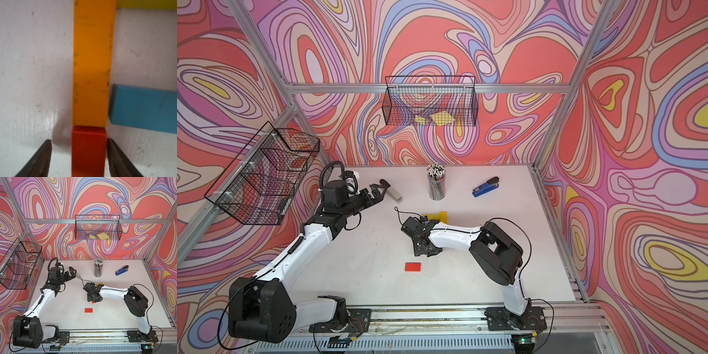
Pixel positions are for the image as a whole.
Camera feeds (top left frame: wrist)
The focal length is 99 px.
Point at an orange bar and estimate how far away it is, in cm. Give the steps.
Pixel: (91, 61)
Endpoints: (73, 62), (110, 63)
Span in the image = √((110 − 73)² + (63 − 62)²) = 37 px
True span ≈ 2.8 cm
Distance = focal length × true span / span in the image = 99 × 2.8 / 37 = 7.5 cm
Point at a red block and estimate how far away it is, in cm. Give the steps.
Pixel: (88, 151)
Endpoints: (72, 151), (106, 151)
Span in the image = 106 − 72 = 34 px
True span ≈ 2.9 cm
Distance = focal length × true span / span in the image = 99 × 2.9 / 34 = 8.4 cm
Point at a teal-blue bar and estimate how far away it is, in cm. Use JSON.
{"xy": [166, 110], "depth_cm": 7.5}
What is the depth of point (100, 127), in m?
0.087
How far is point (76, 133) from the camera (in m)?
0.083
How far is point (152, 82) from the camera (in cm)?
8.4
